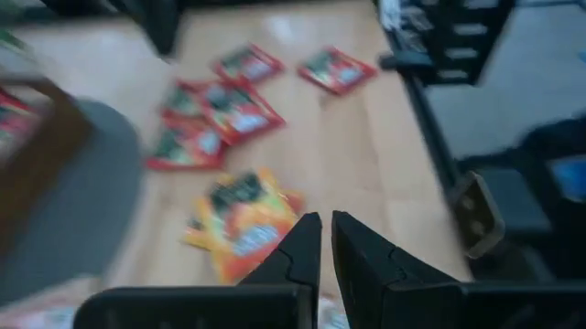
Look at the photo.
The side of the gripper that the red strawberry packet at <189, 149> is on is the left.
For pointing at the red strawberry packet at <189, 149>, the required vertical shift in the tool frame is down.
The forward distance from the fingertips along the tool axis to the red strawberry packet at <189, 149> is 6.8 in.
